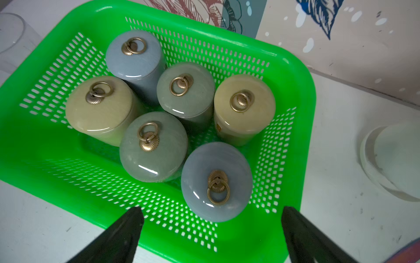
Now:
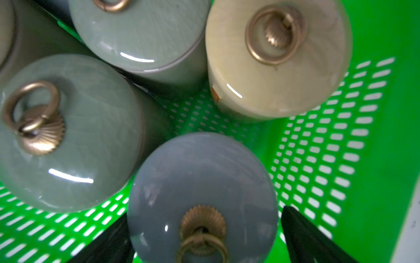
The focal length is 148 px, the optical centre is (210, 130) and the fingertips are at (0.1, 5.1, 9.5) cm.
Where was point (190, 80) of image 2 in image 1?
[204, 122]
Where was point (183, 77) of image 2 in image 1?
[201, 120]
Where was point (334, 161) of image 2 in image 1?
[278, 161]
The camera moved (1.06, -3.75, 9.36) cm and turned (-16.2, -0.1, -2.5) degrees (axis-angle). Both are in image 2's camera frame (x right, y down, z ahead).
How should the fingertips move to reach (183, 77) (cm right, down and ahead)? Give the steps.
Match in image 1: (201, 120)
Lens distortion: small, but non-square pixels can throw off triangulation
Estimated depth: about 10.2 cm
Right of the camera: about -1.8 cm
Down from the camera: about -3.4 cm
Offset = (right, down, depth) - fingertips = (-1.8, -3.4, 10.2) - (0.1, 5.1, 9.5) = (-1.9, -8.5, 0.7) cm
Between the fingers? no
